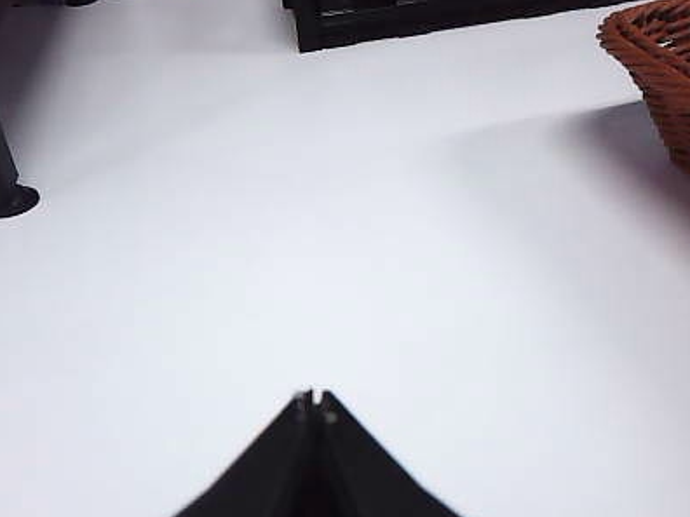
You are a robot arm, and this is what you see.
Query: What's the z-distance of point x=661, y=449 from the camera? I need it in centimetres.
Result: It's about 25.5 centimetres away.
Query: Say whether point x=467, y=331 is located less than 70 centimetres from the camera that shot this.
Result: Yes.
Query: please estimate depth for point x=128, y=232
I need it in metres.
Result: I'd say 0.385 metres.
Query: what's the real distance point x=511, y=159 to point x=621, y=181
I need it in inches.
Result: The distance is about 2.2 inches.
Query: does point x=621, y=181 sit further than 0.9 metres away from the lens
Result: No.
